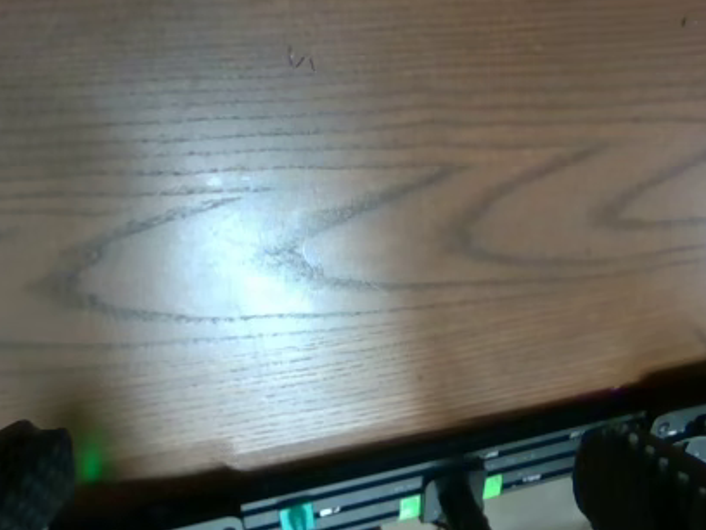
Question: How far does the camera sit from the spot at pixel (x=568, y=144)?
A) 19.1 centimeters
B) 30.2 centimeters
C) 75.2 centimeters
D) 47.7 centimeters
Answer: B) 30.2 centimeters

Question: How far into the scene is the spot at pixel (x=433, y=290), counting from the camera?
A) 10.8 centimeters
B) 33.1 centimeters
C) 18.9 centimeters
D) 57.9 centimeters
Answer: B) 33.1 centimeters

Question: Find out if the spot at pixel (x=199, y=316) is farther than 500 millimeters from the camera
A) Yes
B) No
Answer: B) No

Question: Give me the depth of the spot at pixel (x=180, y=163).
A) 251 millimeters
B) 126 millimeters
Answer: A) 251 millimeters

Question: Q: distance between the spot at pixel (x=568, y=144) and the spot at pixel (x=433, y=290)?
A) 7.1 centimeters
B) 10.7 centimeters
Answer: B) 10.7 centimeters

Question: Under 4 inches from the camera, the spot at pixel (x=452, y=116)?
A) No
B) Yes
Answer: A) No

